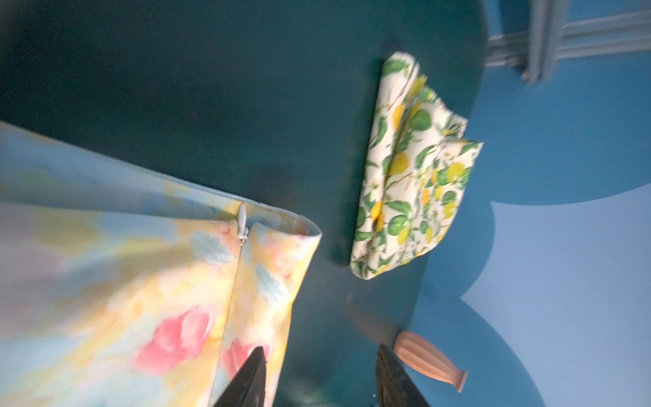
The range from the camera to pixel 74,227 is 8 cm.
The range from the camera to pixel 378,105 is 19 cm.
Along the depth axis, pixel 568,304 lies beyond pixel 276,241 by 30 cm.
Pixel 142,169 sits 9 cm from the camera.
The scene depth at pixel 524,214 is 44 cm.
distance from pixel 568,304 to pixel 142,169 is roughly 64 cm
The 3D distance between pixel 74,227 and pixel 276,241 comes to 7 cm.
From the lens, pixel 51,157 is about 7 cm away.
